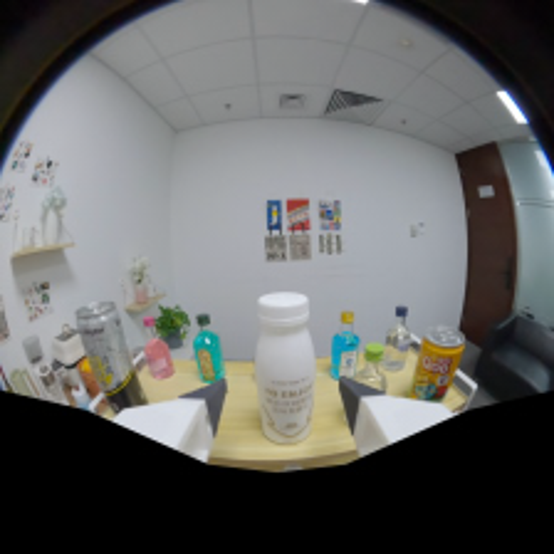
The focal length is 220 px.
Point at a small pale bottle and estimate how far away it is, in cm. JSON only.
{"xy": [372, 367], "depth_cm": 17.3}
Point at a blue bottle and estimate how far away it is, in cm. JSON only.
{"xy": [347, 345], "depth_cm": 26.3}
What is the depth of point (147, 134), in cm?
123.4
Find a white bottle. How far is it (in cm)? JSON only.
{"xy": [283, 367], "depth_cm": 15.3}
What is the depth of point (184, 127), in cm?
170.0
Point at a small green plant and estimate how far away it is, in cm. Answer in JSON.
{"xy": [171, 325], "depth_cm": 129.9}
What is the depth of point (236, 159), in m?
1.822
